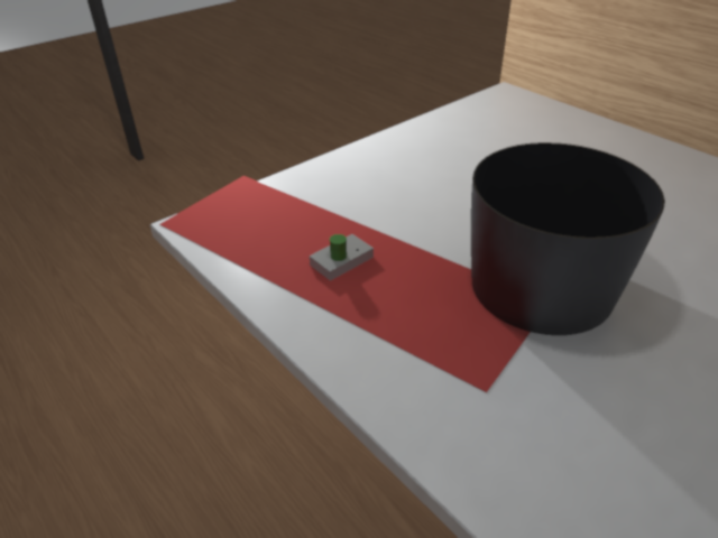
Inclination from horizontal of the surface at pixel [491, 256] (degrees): 85°
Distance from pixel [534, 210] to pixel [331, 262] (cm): 32.5 cm
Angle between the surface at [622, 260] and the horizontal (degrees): 85°
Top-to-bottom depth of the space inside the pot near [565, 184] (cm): 17.1 cm
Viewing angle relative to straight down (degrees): 51°
